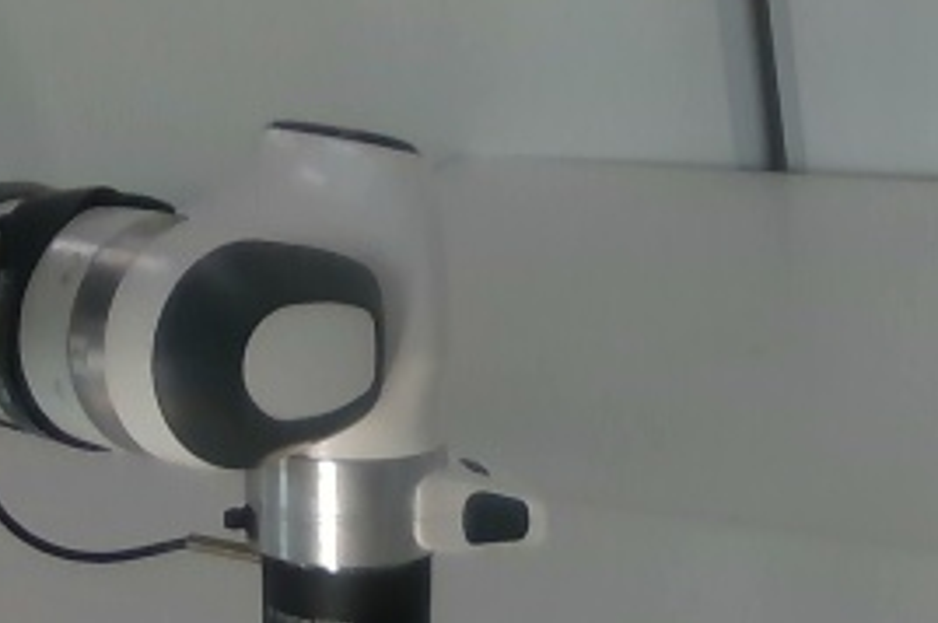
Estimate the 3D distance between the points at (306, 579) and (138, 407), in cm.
13.8
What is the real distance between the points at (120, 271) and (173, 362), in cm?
4.5
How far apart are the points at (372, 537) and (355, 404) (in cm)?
6.9
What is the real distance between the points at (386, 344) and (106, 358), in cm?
12.3
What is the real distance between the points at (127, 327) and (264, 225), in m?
0.069
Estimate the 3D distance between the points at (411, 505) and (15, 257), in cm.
18.9
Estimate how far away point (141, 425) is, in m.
0.816
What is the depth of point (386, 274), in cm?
87.6
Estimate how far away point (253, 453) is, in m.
0.835
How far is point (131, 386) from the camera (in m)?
0.804
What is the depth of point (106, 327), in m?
0.804
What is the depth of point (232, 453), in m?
0.828
